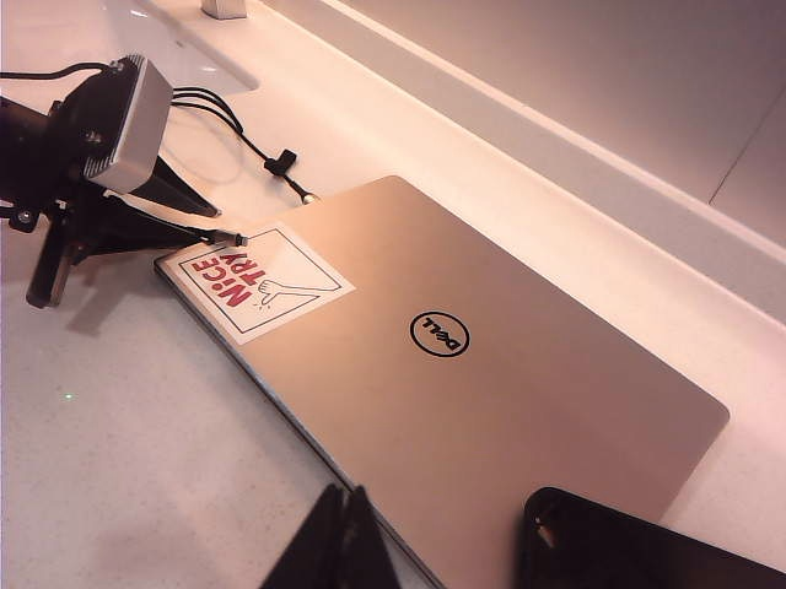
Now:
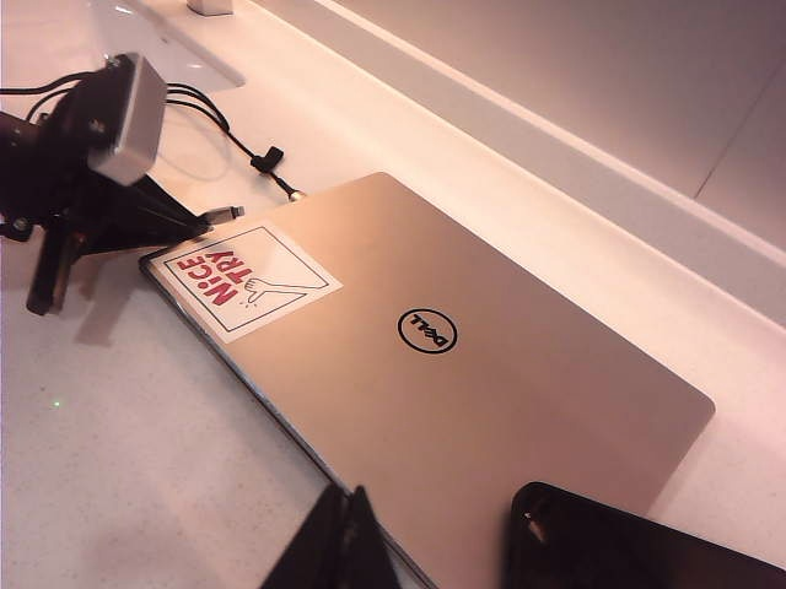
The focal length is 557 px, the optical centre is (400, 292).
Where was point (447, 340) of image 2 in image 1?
[459, 343]
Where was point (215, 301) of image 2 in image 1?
[229, 302]
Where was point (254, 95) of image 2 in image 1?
[268, 98]
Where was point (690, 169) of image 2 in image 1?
[705, 174]
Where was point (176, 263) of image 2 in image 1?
[190, 264]
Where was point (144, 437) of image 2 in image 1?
[158, 437]
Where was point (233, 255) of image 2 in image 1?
[247, 257]
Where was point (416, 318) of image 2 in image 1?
[429, 321]
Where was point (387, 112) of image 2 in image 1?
[400, 115]
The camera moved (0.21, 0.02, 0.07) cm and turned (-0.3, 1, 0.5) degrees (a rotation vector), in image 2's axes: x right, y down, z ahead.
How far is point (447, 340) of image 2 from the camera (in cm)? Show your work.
Match in image 1: (459, 343)
Lens distortion: small
With the camera's turn undone = (459, 343) rotated by (0.3, -1, -0.5) degrees = (450, 340)
Parallax in x = 450 - 447 = 3 px, too small to triangulate
Depth ≈ 36.3 cm
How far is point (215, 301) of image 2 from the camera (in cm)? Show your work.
Match in image 1: (229, 302)
Lens distortion: small
With the camera's turn undone = (229, 302) rotated by (0.3, -1, -0.5) degrees = (218, 301)
Parallax in x = 218 - 215 = 3 px, too small to triangulate
Depth ≈ 35.1 cm
